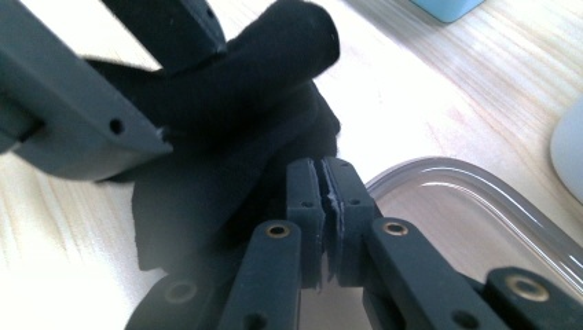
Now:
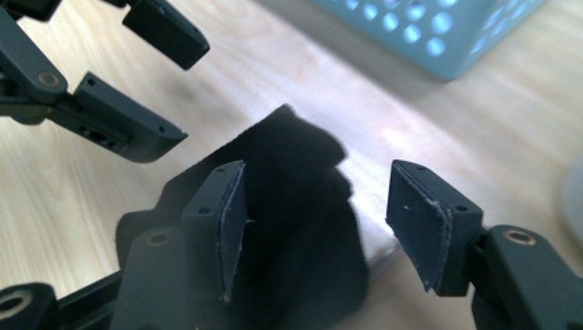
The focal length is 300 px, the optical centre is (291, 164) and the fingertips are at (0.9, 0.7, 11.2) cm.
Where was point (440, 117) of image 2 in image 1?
[435, 59]
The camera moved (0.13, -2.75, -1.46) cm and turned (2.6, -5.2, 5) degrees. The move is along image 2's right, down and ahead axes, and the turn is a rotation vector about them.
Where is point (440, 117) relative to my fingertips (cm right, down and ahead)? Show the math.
Same point in image 1: (435, 59)
Lens distortion: small
Without the rotation = (435, 59) rotated by (-2.6, 5.2, -5) degrees = (458, 56)
Disparity in y = 56 - 117 = -61 px
Pixels from centre = 56 - 164 = -108 px
Depth = (focal length * move down - pixels from centre * move ahead) / disparity = (300 * (-2.75) - (-108) * (-1.46)) / (-61) = (-825 - 157.68) / (-61) = -982.68 / (-61) = 16.1 cm
Right of the camera = (x - centre x) * depth / focal length = (440 - 291) * 16.1 / 300 = 8.0 cm
Down from the camera = (y - centre y) * depth / focal length = (117 - 164) * 16.1 / 300 = -2.5 cm
Offset = (right, down, depth) - fingertips = (8.0, -2.5, 16.1) - (0.9, 0.7, 11.2) = (7.1, -3.2, 4.9) cm
If I closed now, would that point be between the fingertips? no
